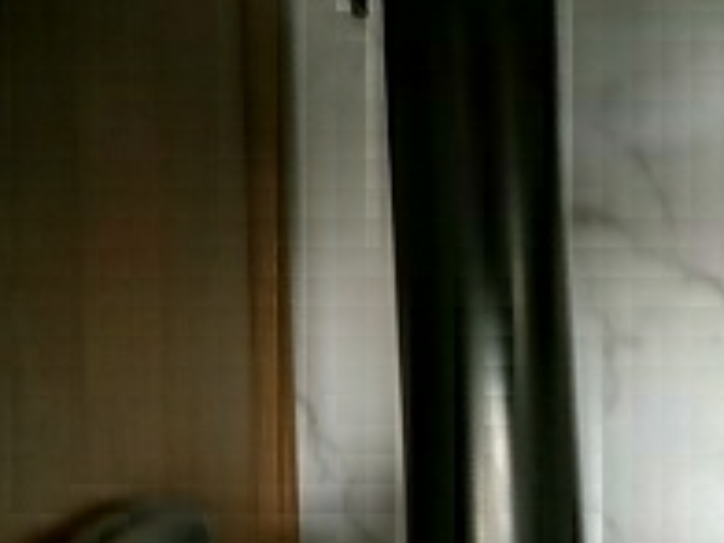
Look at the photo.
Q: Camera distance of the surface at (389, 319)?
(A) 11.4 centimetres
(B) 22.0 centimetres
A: B
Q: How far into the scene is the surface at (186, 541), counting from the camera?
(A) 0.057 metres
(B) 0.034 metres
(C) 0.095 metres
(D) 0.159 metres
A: D
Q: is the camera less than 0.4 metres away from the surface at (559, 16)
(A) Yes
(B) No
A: A
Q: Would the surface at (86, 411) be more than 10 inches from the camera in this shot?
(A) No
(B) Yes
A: A
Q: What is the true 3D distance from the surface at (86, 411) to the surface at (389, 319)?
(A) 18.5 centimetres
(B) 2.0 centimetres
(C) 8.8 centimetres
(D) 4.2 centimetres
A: C
